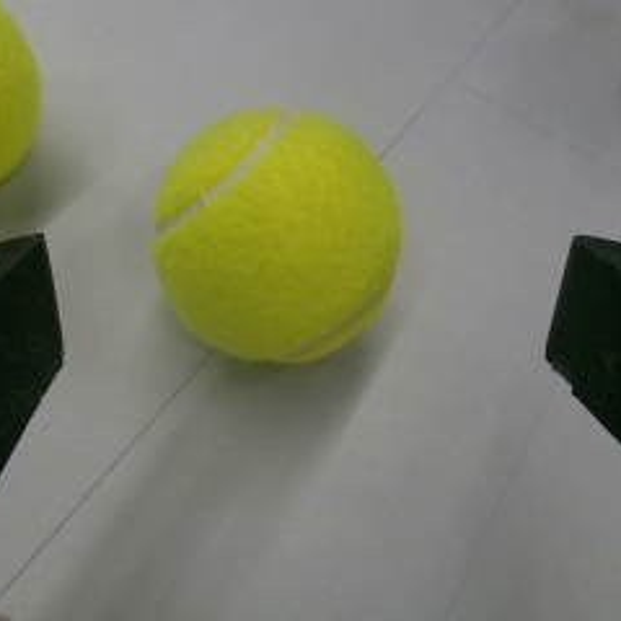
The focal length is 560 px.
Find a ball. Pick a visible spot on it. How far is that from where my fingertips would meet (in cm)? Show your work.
Where the fingertips would meet: at (293, 286), depth ≈ 10.8 cm
Ball: at (278, 234), depth ≈ 12.0 cm
Forward = object depth - fingertip depth = 12.0 - 10.8 = 1.2 cm
Right of the fingertips ≈ -0.3 cm
Down from the fingertips ≈ -1.2 cm
Total distance = √(forward² + right² + down²) = √(1.2² + (-0.3)² + (-1.2)²) = 1.7 cm
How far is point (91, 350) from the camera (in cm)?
16.4
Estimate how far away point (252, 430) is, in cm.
15.9
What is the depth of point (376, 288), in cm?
13.5
